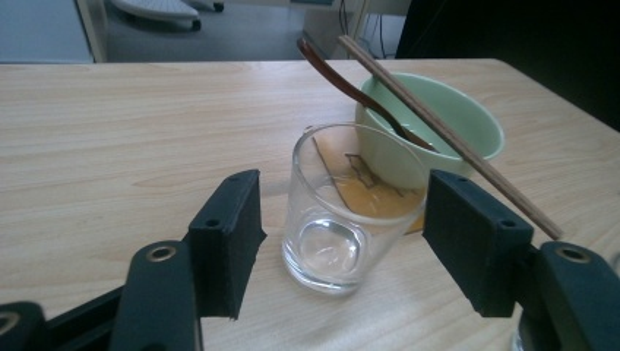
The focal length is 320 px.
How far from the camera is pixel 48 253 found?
18.4 cm

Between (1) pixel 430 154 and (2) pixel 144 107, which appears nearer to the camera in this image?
(1) pixel 430 154

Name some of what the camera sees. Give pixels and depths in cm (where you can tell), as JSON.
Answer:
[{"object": "brown spoon", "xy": [351, 88], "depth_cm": 22.4}, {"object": "green bowl", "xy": [446, 122]}, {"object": "clear empty glass", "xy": [344, 212]}, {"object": "chopstick", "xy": [452, 144], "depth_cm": 22.1}]

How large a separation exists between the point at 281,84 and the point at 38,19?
1.22 meters

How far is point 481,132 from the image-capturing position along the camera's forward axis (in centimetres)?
27.3

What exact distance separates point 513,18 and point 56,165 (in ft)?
4.05

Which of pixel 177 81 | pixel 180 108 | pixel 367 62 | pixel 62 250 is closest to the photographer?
pixel 62 250

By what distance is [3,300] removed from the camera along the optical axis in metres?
0.16

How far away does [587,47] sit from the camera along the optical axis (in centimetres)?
79.8

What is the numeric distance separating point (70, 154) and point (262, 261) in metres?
0.17

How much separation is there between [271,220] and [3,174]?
18.4 centimetres

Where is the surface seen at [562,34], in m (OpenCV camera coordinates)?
(0.684, -0.383, 0.856)

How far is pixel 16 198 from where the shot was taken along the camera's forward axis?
20.4cm

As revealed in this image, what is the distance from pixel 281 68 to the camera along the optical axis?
15.82 inches

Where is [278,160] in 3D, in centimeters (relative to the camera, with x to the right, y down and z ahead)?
(-2.9, -1.3, 27.9)

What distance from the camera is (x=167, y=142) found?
26.7 centimetres

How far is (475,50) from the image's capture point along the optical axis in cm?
117.9
